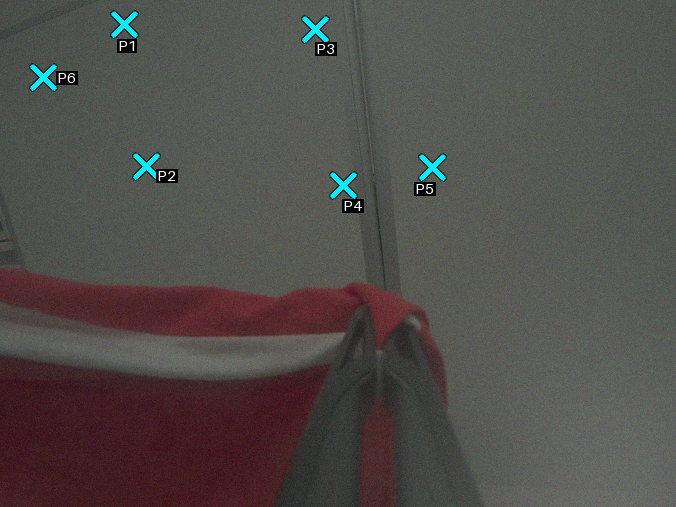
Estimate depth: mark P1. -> Approximately 31.4 inches.
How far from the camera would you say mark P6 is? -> Approximately 35.0 inches.
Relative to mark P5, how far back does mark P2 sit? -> Approximately 7.6 inches.
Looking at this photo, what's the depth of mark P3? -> Approximately 26.6 inches.
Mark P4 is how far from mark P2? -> Approximately 18.4 inches.
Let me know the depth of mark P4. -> Approximately 27.8 inches.
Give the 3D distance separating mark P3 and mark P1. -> Approximately 17.0 inches.
